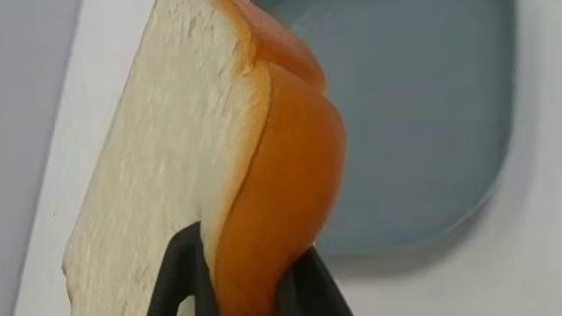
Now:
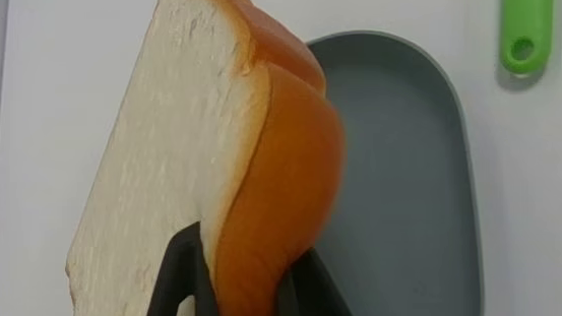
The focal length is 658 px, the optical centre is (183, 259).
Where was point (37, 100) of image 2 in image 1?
out of view
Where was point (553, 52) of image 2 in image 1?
out of view
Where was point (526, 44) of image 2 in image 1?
out of view
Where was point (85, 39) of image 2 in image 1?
out of view
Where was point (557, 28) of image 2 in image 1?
out of view
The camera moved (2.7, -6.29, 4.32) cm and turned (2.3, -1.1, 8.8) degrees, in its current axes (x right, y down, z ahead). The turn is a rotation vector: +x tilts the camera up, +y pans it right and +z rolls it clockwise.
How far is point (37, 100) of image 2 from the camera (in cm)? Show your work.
Match in image 1: out of view, so can't triangulate
Depth by eye: about 36.9 cm
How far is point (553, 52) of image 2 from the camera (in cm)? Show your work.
Match in image 1: out of view, so can't triangulate
Depth by eye: about 19.6 cm
